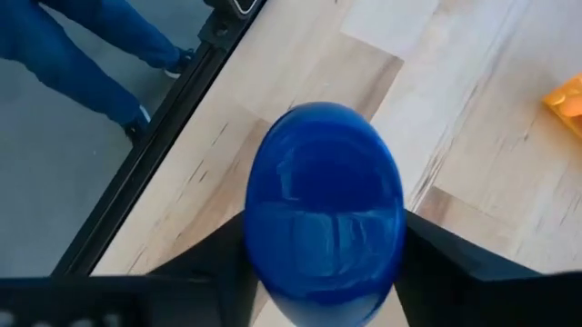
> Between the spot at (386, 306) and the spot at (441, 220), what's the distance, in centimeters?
That's roughly 5.0 centimeters.
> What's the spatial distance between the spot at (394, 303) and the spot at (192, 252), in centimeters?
Roughly 11.4 centimeters in a straight line.
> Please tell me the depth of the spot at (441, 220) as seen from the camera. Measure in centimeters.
Maybe 14.5 centimeters.
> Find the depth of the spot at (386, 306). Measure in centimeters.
About 14.3 centimeters from the camera.
